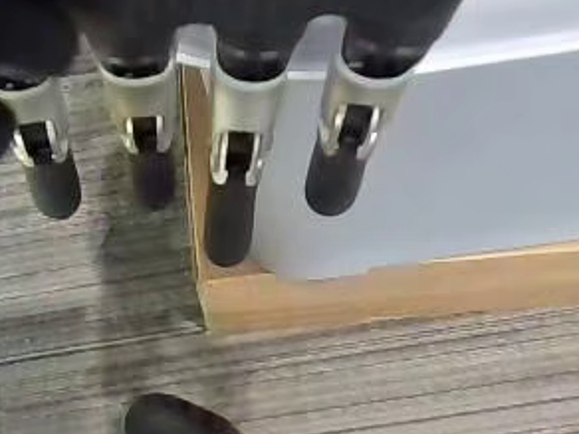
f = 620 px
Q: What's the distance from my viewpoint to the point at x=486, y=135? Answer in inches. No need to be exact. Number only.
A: 12
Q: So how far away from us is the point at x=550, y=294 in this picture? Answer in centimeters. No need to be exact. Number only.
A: 65
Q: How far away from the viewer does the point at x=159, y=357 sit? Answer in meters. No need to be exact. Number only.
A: 0.63
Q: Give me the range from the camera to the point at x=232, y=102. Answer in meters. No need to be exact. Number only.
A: 0.13
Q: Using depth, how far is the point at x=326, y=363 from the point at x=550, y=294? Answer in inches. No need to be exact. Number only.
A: 8
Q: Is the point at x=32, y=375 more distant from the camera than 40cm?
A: yes
